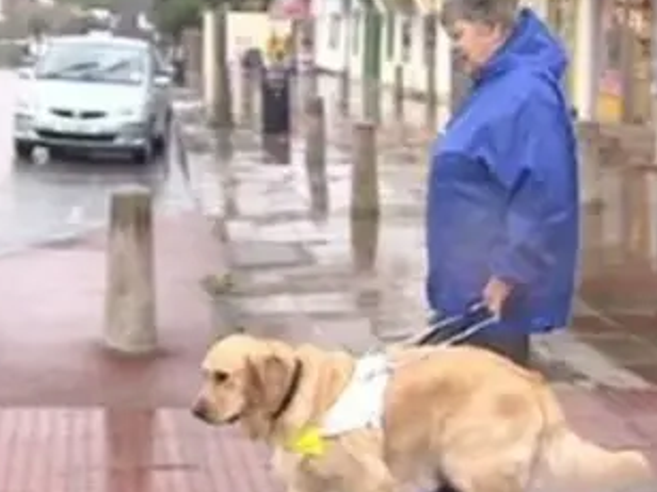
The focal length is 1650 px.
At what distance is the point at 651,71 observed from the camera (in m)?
26.9

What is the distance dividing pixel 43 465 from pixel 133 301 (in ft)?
7.29

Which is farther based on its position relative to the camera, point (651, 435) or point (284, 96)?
point (284, 96)

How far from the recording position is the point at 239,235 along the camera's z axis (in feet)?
47.0

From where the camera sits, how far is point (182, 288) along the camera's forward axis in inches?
437

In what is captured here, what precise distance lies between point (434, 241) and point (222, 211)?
10964 mm

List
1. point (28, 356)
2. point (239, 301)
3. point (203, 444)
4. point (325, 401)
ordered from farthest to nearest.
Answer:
point (239, 301), point (28, 356), point (203, 444), point (325, 401)

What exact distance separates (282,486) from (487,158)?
1837 millimetres

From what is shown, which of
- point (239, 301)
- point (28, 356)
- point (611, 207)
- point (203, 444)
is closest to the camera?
point (203, 444)

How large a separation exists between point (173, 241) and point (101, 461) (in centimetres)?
702

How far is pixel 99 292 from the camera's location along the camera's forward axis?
11.0 meters

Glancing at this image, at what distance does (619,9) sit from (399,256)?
1712 centimetres

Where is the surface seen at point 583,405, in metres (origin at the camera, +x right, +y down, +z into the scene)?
(1.20, 0.75, 7.83)

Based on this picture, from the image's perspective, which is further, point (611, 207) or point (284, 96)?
point (284, 96)

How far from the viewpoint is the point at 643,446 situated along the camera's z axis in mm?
7036

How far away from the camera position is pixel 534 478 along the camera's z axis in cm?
511

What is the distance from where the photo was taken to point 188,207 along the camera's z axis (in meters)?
17.0

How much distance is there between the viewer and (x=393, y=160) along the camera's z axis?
882 inches

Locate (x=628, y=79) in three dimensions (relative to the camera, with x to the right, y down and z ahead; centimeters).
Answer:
(511, -284, 2826)

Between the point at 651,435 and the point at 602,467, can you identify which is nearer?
the point at 602,467

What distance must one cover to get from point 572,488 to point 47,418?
251cm

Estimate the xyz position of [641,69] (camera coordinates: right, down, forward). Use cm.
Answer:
(521, -296, 2766)

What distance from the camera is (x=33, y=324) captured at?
9691 millimetres
